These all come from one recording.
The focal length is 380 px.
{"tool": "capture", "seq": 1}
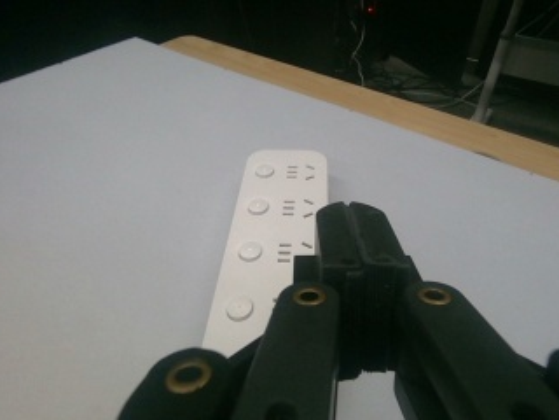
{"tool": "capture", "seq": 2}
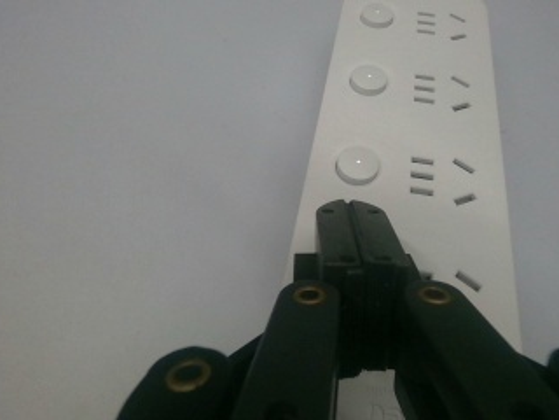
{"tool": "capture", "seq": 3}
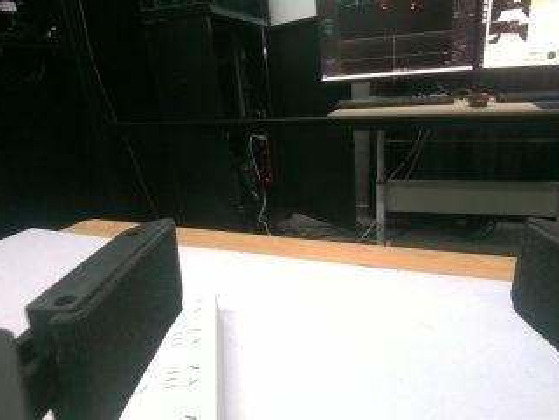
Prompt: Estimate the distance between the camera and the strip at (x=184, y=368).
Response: 266 millimetres.

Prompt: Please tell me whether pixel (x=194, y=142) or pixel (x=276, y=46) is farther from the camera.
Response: Pixel (x=276, y=46).

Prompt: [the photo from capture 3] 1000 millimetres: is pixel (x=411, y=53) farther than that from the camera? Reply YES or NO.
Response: YES.

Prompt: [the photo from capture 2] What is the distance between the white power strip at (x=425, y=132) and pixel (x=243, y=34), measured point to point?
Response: 128 millimetres.

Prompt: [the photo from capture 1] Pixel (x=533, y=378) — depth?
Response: 48 millimetres.

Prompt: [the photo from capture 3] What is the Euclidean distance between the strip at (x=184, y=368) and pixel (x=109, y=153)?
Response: 1330 millimetres.

